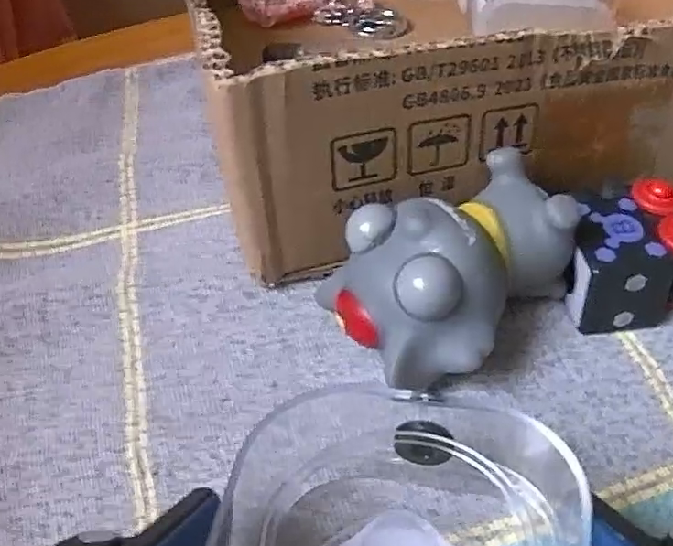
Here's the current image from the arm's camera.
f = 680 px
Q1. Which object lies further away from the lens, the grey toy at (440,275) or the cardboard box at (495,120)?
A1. The cardboard box.

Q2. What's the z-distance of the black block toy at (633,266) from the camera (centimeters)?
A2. 18.9 cm.

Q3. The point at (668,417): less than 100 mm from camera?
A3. No.

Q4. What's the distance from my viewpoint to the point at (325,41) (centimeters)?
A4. 33.9 cm.

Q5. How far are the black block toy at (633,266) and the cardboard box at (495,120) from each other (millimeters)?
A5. 61 mm.

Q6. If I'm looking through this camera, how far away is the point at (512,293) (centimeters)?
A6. 20.1 cm.

